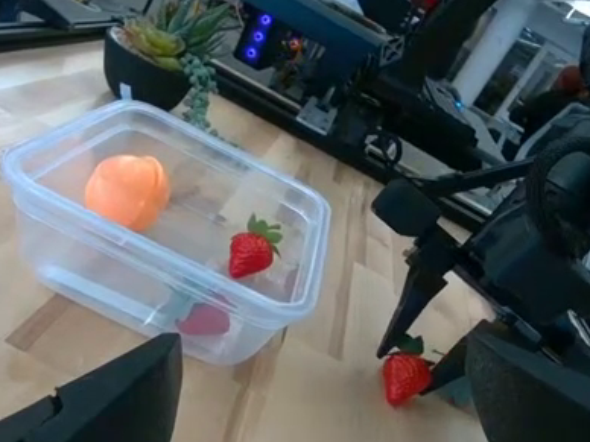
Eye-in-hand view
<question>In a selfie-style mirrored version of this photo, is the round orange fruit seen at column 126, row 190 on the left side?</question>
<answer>no</answer>
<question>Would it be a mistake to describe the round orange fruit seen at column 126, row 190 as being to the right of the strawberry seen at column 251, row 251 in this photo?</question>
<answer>yes</answer>
